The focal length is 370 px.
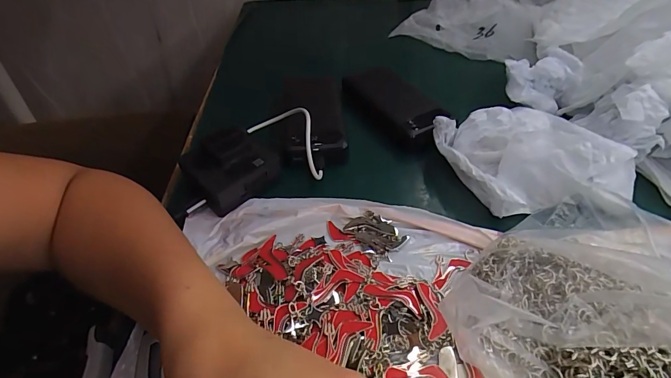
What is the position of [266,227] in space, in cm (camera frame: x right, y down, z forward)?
(-6.0, 3.3, 32.0)

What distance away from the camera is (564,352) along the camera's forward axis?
232 mm

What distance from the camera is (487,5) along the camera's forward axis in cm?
59.6

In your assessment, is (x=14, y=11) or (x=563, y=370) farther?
(x=14, y=11)

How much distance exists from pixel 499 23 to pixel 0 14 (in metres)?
1.094

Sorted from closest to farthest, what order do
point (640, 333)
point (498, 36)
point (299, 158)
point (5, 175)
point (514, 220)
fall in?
point (640, 333) → point (5, 175) → point (514, 220) → point (299, 158) → point (498, 36)

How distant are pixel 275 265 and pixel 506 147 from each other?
9.31 inches

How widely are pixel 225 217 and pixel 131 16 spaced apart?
780 millimetres

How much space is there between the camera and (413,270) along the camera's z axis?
1.000 feet

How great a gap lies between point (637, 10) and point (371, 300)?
0.400 m

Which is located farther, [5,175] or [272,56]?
[272,56]

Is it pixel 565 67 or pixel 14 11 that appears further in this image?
pixel 14 11

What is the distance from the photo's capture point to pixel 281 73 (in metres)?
0.913

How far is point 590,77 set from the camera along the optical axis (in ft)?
1.355

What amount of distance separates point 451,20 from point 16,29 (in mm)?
1002

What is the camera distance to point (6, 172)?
256 millimetres

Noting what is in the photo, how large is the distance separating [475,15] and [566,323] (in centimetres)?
52.0

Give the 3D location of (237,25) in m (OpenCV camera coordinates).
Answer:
(-0.223, -0.375, 0.842)

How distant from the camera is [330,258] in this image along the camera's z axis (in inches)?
12.10

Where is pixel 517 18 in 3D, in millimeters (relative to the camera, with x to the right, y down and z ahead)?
(272, -254, 549)

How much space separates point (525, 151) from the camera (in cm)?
33.6

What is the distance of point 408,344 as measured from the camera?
258 mm

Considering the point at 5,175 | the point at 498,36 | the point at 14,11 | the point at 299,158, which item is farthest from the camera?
the point at 14,11
